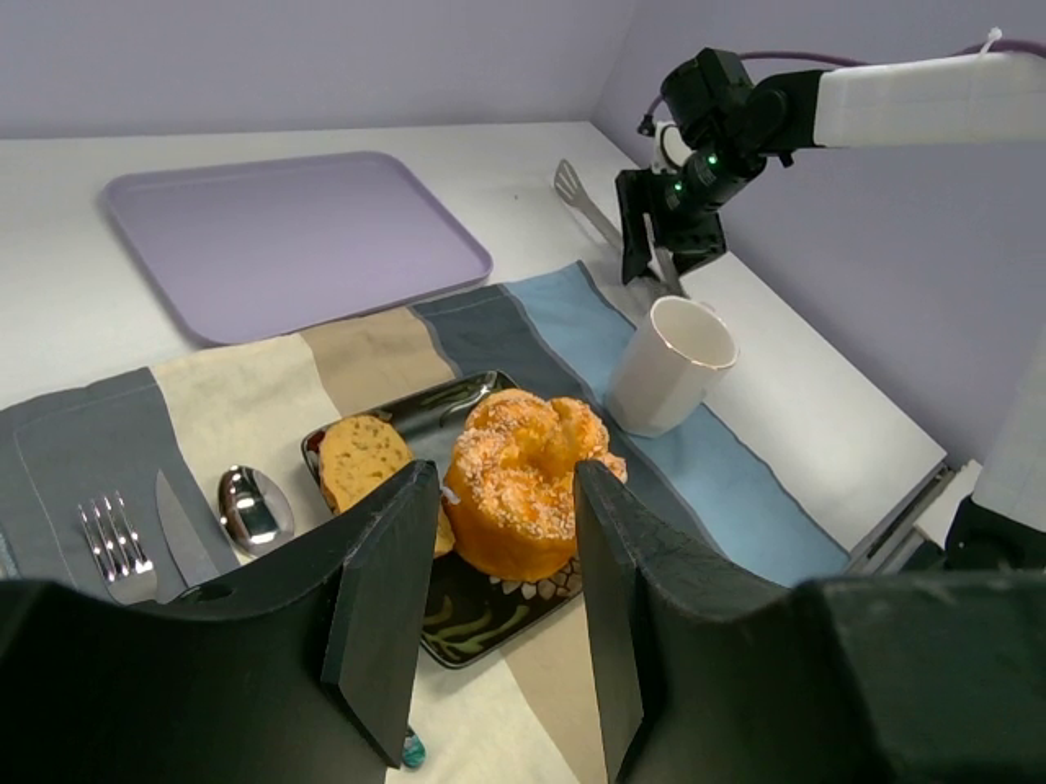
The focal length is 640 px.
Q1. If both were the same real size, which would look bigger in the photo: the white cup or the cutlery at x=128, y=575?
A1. the cutlery

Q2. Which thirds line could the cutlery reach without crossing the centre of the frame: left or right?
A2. left

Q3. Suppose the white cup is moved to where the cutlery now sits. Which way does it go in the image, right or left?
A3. left

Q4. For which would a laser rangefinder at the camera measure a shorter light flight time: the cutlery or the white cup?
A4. the cutlery

